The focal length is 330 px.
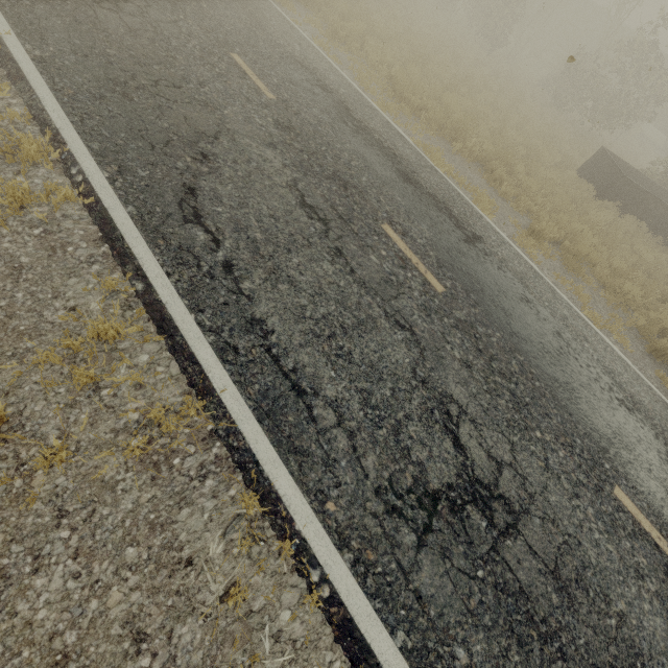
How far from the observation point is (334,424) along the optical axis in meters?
3.39

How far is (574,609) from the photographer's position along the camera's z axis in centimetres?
331

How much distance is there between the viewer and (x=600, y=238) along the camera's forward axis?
32.1 ft

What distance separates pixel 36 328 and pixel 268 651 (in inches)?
128

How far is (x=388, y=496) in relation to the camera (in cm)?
321

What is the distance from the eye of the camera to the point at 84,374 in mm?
2910

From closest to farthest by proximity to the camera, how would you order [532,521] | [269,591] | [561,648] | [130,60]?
[269,591] < [561,648] < [532,521] < [130,60]

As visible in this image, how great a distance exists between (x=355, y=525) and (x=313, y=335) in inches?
77.0

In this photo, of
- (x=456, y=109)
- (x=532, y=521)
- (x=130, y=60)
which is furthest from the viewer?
(x=456, y=109)

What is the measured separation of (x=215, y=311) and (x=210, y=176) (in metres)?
2.23

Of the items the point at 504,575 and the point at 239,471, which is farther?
the point at 504,575

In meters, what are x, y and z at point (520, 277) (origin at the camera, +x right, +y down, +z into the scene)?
(3.78, -1.15, 6.78)

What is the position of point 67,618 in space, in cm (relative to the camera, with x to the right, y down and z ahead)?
(-171, 183, 214)

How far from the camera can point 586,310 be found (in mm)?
7305

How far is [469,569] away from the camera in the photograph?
3133mm

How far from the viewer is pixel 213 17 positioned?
7410 mm

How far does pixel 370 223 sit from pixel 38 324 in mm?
4433

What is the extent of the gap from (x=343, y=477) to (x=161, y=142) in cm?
492

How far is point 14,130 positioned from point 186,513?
4.75 m

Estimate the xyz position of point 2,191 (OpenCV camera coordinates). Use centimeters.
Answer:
(-343, -148, 346)

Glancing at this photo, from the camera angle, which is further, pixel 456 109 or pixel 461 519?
pixel 456 109

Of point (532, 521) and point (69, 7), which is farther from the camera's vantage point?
point (69, 7)

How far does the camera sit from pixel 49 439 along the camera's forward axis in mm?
2586
